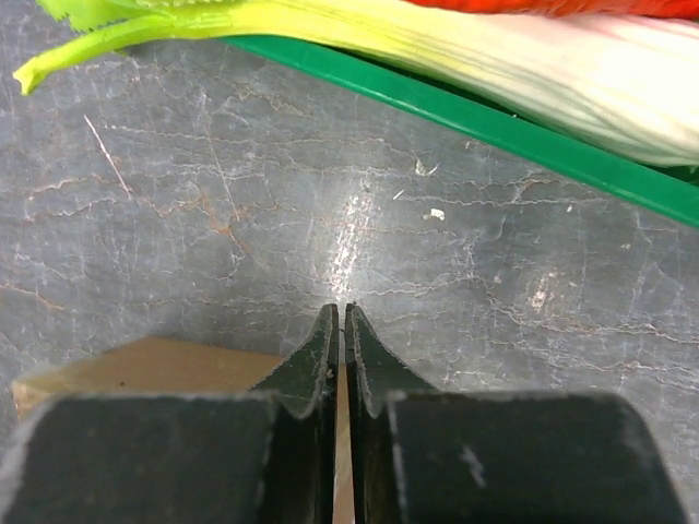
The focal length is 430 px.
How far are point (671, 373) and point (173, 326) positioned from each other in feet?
0.959

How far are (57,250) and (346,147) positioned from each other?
0.248 m

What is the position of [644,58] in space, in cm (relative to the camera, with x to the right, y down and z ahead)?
(9.5, -6.5, 13.5)

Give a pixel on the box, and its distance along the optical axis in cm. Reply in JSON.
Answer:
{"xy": [143, 366], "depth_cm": 24.9}

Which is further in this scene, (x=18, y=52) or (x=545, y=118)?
(x=18, y=52)

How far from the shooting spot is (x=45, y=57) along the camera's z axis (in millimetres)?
195

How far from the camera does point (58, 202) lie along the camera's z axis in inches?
12.60

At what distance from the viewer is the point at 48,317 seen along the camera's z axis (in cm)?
34.2

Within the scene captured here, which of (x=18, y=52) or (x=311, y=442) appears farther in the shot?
(x=18, y=52)

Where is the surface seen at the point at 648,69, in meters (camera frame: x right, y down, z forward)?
(0.097, -0.062, 0.136)

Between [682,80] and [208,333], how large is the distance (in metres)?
0.275

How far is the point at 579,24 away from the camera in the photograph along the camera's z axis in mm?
135

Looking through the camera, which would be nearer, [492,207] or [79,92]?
[492,207]

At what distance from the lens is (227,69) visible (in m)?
0.255

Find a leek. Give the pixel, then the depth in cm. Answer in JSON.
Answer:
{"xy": [546, 56], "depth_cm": 14.1}

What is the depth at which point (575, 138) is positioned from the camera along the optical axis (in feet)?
0.519

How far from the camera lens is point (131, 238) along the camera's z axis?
30.0cm

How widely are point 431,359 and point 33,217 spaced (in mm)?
321

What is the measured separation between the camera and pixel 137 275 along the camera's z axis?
30.3 centimetres
